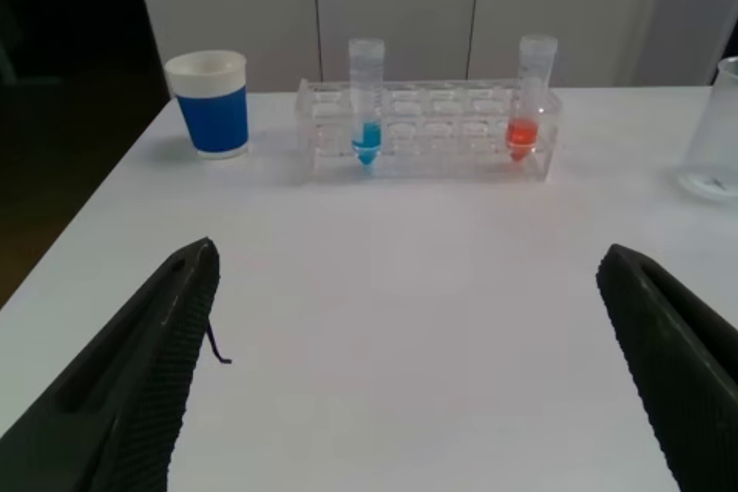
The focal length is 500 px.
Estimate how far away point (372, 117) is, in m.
0.454
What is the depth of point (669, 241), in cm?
40.2
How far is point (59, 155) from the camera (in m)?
2.272
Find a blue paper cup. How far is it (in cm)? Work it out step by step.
Position in the image: (207, 74)
Edges: (204, 51), (209, 157)
Span in the image = sqrt((209 - 204)^2 + (157 - 51)^2) = 106 px
True span ≈ 10.7 cm
Distance = focal length * true span / span in the image = 500 * 10.7 / 106 = 50.5 cm
